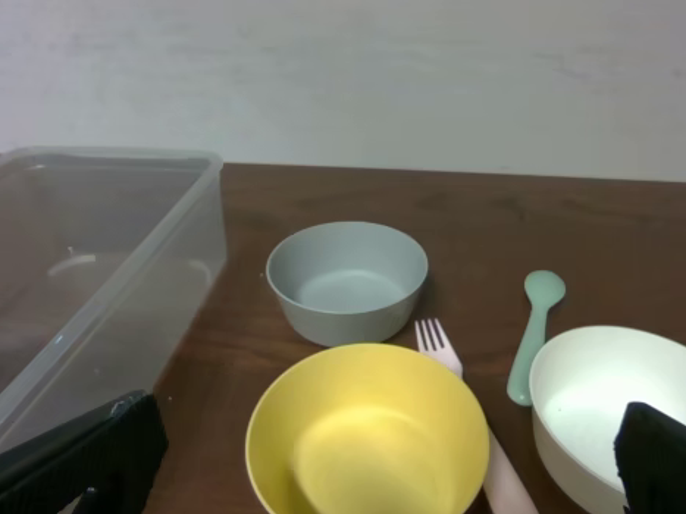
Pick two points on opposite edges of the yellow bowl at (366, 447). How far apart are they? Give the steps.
Actual size ≈ 11.9 cm
Opposite edges: (247, 436), (486, 436)
Apparent size = 486 - 247 = 239 px
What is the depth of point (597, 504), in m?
0.232
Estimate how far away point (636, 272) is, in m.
0.429
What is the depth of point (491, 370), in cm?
32.8
